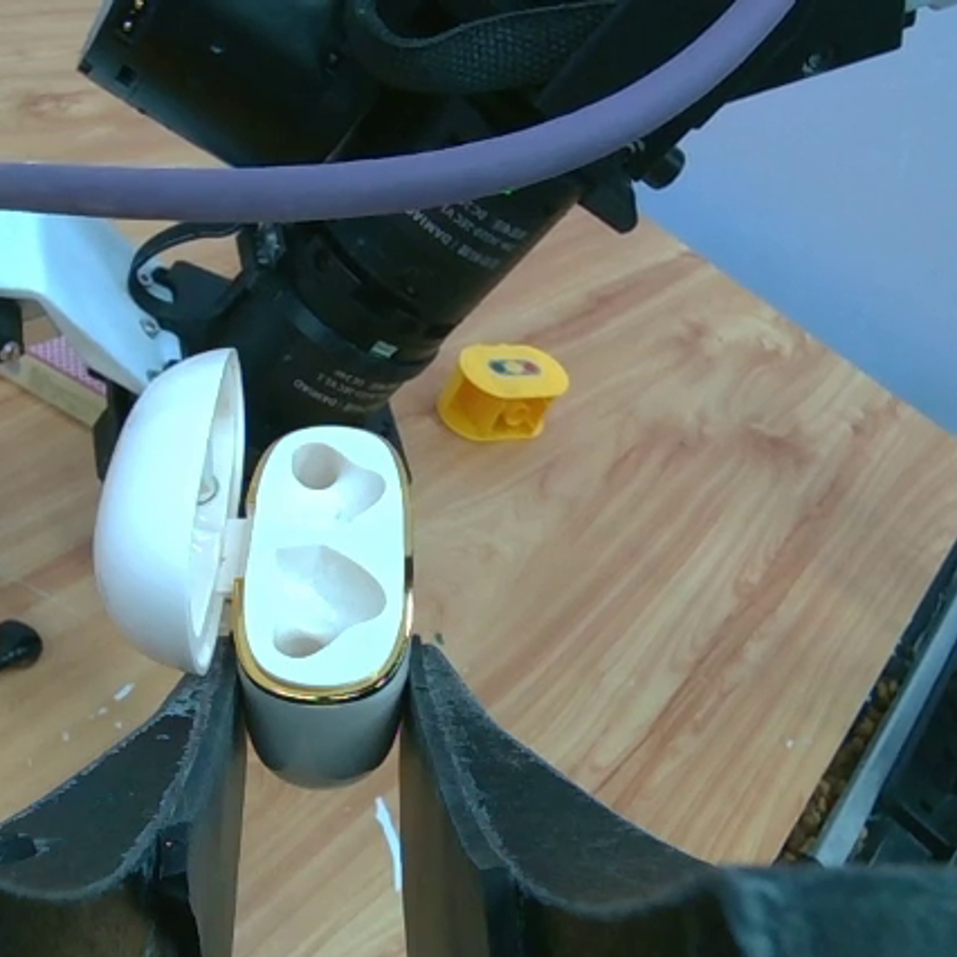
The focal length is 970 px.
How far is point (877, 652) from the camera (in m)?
0.486
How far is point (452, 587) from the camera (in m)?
0.424
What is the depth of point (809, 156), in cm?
68.2
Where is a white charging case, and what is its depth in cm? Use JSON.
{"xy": [295, 571], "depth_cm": 12.9}
